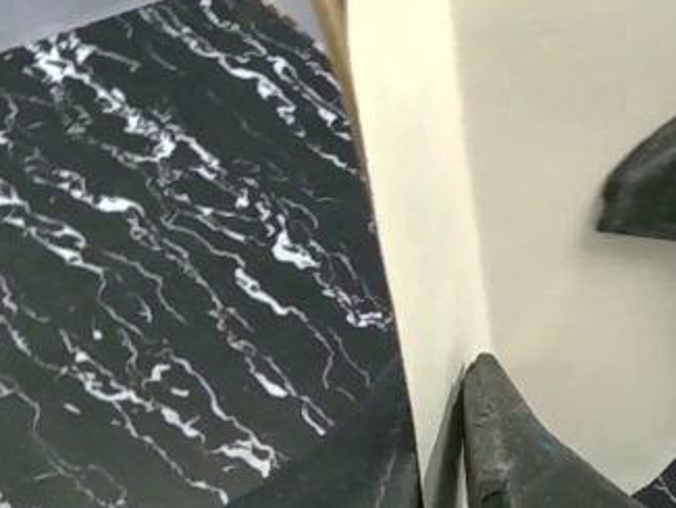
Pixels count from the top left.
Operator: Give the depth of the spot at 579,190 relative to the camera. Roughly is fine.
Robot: 170 mm
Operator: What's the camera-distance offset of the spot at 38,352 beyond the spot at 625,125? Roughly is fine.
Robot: 443 mm
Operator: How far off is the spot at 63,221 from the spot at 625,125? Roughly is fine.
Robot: 578 mm
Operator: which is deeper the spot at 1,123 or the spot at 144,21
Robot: The spot at 144,21
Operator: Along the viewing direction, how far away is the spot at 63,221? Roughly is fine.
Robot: 688 mm
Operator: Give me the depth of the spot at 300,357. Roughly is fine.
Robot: 677 mm
